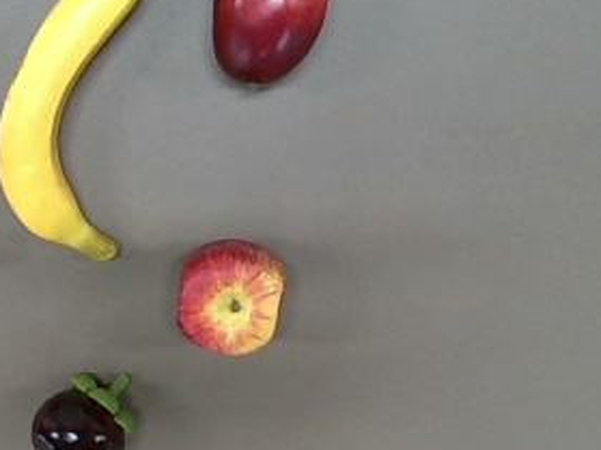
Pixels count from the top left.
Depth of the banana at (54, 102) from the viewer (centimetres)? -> 48.4
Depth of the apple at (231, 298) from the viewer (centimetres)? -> 49.6
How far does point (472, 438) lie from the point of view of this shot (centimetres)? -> 59.4
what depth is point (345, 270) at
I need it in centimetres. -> 56.0
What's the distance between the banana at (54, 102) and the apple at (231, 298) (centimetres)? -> 15.6
